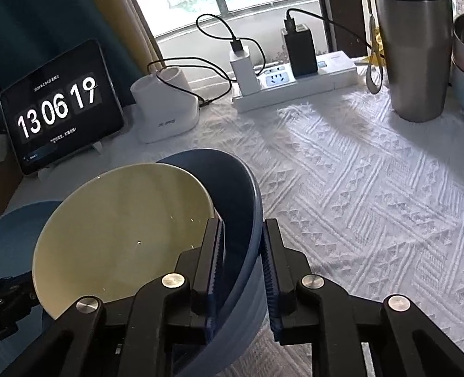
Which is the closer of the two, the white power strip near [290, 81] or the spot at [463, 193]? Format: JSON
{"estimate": "spot at [463, 193]"}
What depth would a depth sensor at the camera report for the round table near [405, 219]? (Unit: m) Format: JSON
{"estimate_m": 0.215}
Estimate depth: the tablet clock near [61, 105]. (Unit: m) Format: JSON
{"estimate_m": 0.425}
